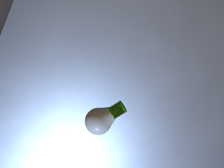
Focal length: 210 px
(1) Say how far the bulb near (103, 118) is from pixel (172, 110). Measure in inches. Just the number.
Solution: 2.7
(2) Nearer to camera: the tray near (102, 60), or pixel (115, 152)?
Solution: tray near (102, 60)
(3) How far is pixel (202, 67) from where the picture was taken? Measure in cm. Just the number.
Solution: 18.4
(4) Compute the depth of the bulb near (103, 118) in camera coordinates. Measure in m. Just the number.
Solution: 0.172
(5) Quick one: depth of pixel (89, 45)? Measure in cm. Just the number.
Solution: 17.4
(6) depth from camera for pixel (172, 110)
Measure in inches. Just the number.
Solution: 7.7
